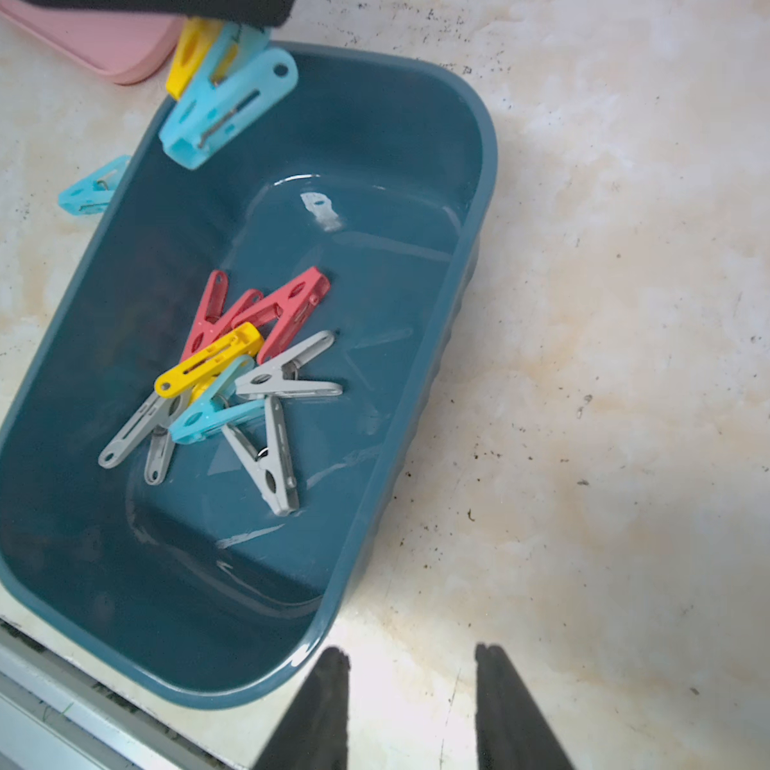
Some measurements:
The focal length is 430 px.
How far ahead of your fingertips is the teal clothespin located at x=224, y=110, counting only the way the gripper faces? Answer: ~5.6 in.
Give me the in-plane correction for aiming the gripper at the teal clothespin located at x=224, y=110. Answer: Left: 3.1 in, up: 4.2 in.
